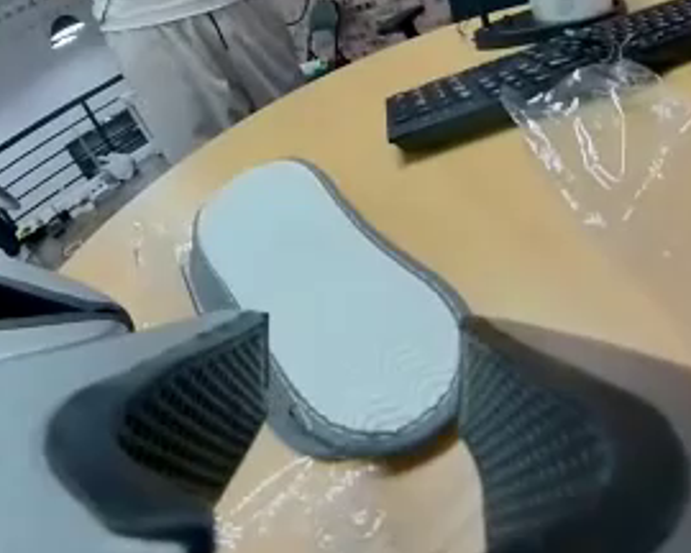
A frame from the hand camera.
distance from the grey slipper at 331,308 to the point at 676,134 is roughly 9 in
Between the point at 262,129 and the point at 615,254, the distance is 20 in.
A straight line from the point at 47,231 to the point at 267,113 would be 159 in long.
The grey slipper at 331,308 lies at roughly 7 in from the camera.
From where the picture was taken, the point at 262,129 is about 22 in away.
Weighing the point at 410,357 against the point at 267,113 for camera distance, the nearer is the point at 410,357.
The nearer to the camera, of the point at 676,134 and the point at 47,231, is the point at 676,134.
The camera is separated from the point at 559,75 by 9 in.
